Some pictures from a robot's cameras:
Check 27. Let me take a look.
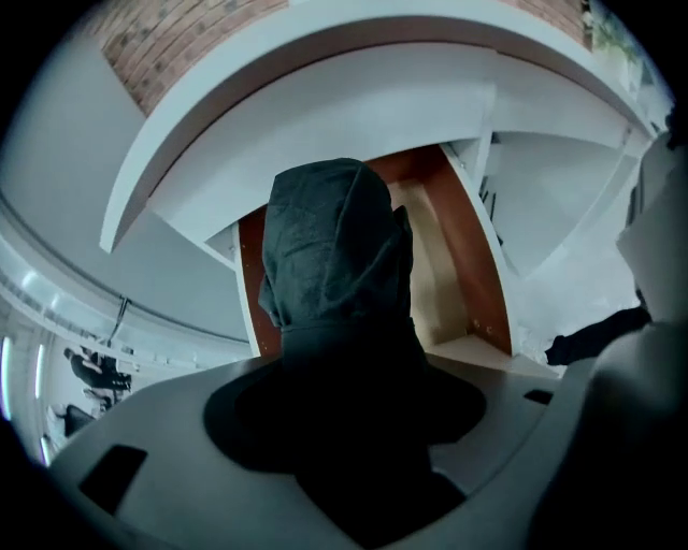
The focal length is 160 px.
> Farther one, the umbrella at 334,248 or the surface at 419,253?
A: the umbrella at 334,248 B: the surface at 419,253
B: the surface at 419,253
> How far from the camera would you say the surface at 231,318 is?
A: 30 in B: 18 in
B: 18 in
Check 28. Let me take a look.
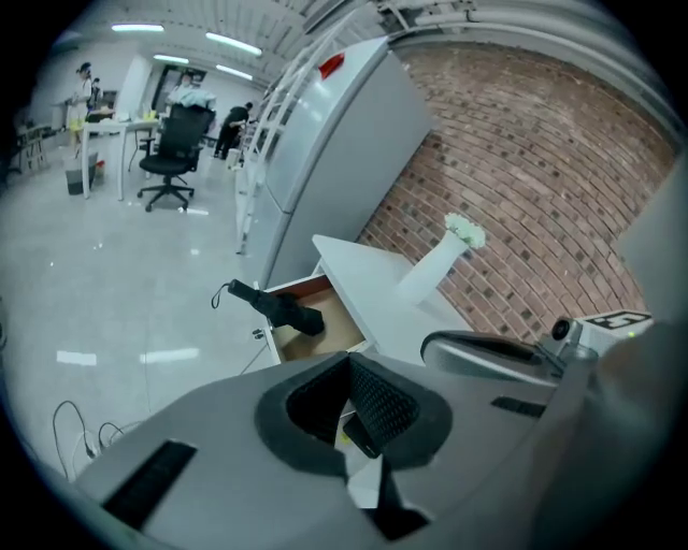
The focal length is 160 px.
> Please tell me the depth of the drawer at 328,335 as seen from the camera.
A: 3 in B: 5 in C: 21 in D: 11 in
C: 21 in
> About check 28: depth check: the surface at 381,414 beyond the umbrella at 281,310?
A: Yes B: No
B: No
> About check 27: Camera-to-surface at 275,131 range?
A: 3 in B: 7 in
A: 3 in
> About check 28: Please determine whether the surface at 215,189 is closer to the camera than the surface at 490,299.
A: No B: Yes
A: No
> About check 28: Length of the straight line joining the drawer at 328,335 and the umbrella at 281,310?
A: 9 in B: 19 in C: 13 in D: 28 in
A: 9 in
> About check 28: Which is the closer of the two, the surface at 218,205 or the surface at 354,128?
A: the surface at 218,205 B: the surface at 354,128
B: the surface at 354,128
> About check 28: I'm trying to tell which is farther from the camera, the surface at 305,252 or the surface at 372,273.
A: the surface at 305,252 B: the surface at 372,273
A: the surface at 305,252
